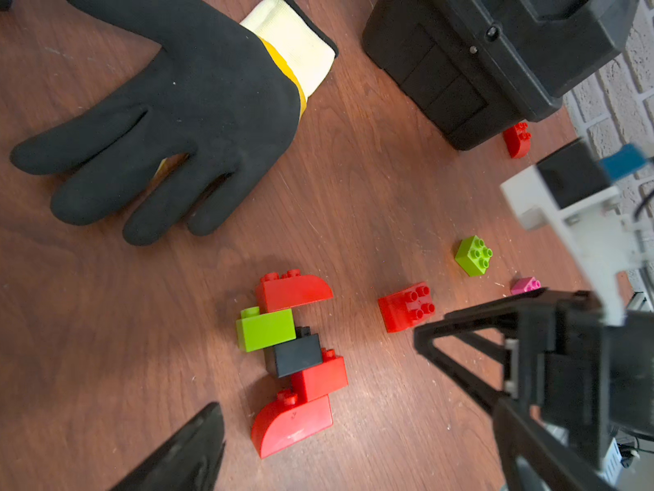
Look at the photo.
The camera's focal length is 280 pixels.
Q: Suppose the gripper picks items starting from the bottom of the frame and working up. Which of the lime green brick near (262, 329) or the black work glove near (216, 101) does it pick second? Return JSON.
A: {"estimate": "the black work glove"}
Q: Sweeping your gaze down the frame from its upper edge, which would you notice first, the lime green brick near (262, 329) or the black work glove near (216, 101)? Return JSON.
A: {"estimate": "the black work glove"}
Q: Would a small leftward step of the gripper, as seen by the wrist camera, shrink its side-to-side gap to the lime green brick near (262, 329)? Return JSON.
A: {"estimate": "yes"}
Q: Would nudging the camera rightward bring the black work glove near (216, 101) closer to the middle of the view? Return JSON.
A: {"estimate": "no"}
